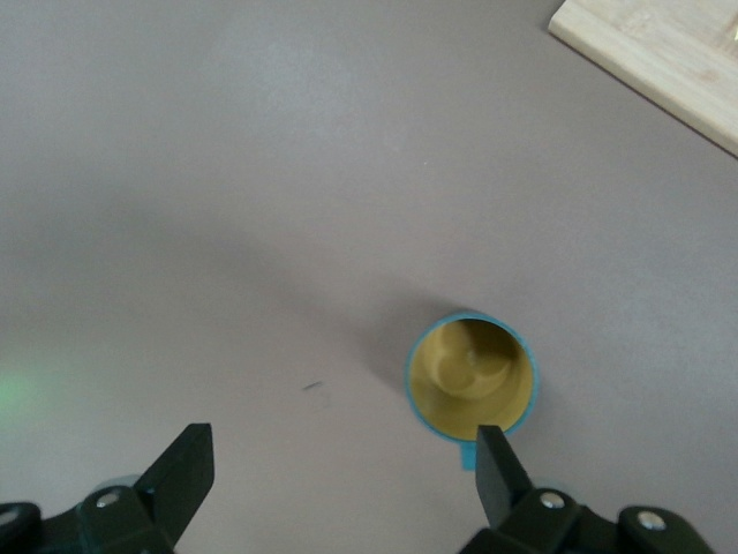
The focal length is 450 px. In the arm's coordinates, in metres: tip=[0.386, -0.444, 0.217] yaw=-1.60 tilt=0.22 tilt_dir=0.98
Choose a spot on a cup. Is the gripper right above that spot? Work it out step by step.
Cup: at (469, 368)
Where the gripper would land: (408, 361)
Error right in the image ≈ 0.050 m
Error up in the image ≈ -0.007 m
Image right, in the arm's axes = (cos(yaw), sin(yaw)) = (cos(-1.60), sin(-1.60)) = (-0.029, -1.000)
Image up, in the arm's axes = (-sin(yaw), cos(yaw)) = (1.000, -0.029)
Move = error right × image right + error up × image up = 0.050 × (-0.029, -1.000) + (-0.007) × (1.000, -0.029) = (-0.008, -0.050) m
Target = tip + move = (0.386, -0.444) + (-0.008, -0.050) = (0.378, -0.494) m
Length of the move = √((-0.008)² + (-0.050)²) = 0.051 m
Lined up (within 0.02 m)? 0.051 ≥ 0.02, so no
